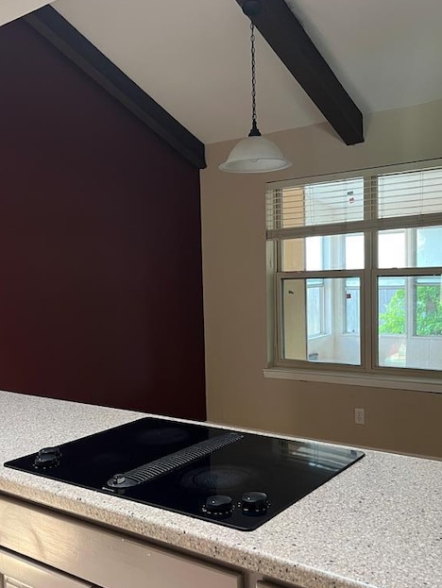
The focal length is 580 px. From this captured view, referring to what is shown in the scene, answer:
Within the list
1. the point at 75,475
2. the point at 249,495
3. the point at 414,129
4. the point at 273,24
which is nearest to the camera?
the point at 249,495

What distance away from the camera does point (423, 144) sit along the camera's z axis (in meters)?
3.89

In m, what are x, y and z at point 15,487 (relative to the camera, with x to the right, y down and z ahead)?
(-0.46, 0.44, 1.29)

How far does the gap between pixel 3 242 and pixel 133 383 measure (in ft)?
4.61

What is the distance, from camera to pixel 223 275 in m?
4.78

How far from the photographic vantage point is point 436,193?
3923 millimetres

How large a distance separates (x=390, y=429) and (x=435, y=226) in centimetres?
143

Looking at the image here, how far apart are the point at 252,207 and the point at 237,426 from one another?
5.81ft

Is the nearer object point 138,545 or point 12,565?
point 138,545

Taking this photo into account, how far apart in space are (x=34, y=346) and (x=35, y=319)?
0.16m

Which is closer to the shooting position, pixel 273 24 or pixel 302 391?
pixel 273 24

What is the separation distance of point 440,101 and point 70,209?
245 cm

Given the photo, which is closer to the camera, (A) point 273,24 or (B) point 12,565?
(B) point 12,565

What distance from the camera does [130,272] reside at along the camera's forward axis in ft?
13.6

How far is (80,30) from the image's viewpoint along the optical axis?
3.64 m

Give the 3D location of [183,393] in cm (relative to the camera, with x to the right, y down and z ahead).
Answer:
(-30, 80, 465)

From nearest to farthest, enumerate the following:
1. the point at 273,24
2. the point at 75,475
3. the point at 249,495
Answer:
1. the point at 249,495
2. the point at 75,475
3. the point at 273,24

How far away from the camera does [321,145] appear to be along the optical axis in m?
4.27

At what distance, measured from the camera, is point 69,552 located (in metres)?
1.22

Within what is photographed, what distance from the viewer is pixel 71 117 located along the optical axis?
12.2 ft

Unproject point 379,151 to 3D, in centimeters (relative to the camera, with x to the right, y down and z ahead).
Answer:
(108, -97, 406)

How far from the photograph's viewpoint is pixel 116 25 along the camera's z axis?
3.52 metres

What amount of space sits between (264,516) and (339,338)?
3492 millimetres
